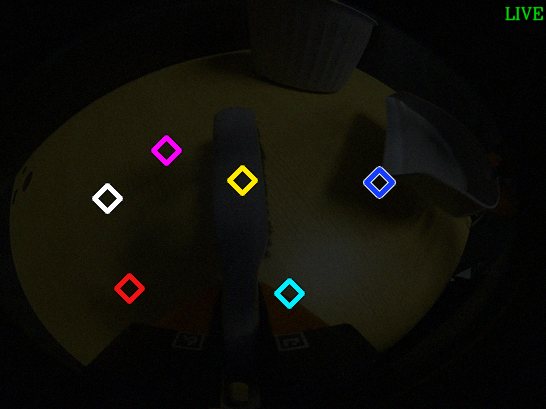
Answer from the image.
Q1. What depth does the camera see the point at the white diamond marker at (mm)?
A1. The distance between the lens and the point at the white diamond marker is 107 mm.

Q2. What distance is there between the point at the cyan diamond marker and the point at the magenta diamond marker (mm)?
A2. The vector from the point at the cyan diamond marker to the point at the magenta diamond marker has a length of 162 mm.

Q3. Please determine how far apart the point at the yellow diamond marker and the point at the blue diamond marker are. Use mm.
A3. The point at the yellow diamond marker and the point at the blue diamond marker sit about 132 mm from each other.

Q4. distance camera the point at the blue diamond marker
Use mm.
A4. Measured from the camera, the point at the blue diamond marker is 155 mm away.

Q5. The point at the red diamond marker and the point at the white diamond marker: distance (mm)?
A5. The distance separating the point at the red diamond marker and the point at the white diamond marker is roughly 89 mm.

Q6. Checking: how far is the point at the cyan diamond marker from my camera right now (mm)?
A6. In this image, the depth of the point at the cyan diamond marker is roughly 113 mm.

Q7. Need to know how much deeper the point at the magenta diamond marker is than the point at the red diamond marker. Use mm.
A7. The depth of the point at the magenta diamond marker exceeds that of the point at the red diamond marker by 39 mm.

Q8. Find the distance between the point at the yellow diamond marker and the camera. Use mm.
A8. In camera coordinates, the point at the yellow diamond marker has a depth of 107 mm.

